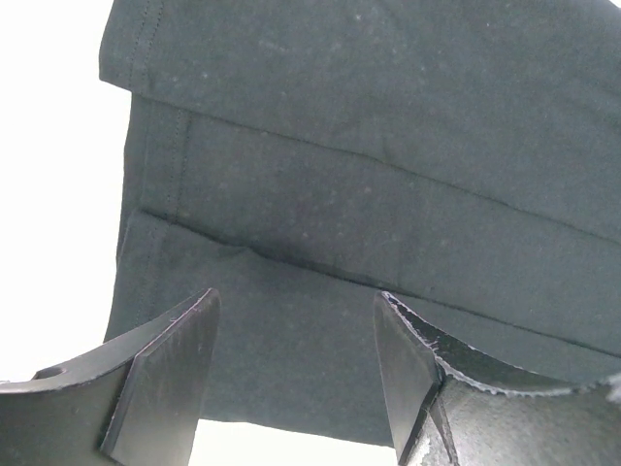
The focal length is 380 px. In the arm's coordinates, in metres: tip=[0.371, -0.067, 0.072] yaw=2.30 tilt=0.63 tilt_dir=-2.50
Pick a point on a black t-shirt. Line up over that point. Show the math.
Black t-shirt: at (388, 175)
Going straight down, the gripper lands at: (292, 257)
Error right in the image ≈ 0.051 m
Error up in the image ≈ 0.045 m
Image right, in the arm's axes = (cos(yaw), sin(yaw)) = (cos(2.30), sin(2.30)) = (-0.666, 0.746)
Image up, in the arm's axes = (-sin(yaw), cos(yaw)) = (-0.746, -0.666)
Move = error right · image right + error up · image up = 0.051 · (-0.666, 0.746) + 0.045 · (-0.746, -0.666) = (-0.068, 0.008) m
New position = tip + move = (0.371, -0.067) + (-0.068, 0.008) = (0.303, -0.059) m
Distance to move = √((-0.068)² + 0.008²) = 0.068 m
Lined up before moving (within 0.02 m)? 0.068 ≥ 0.02, so no
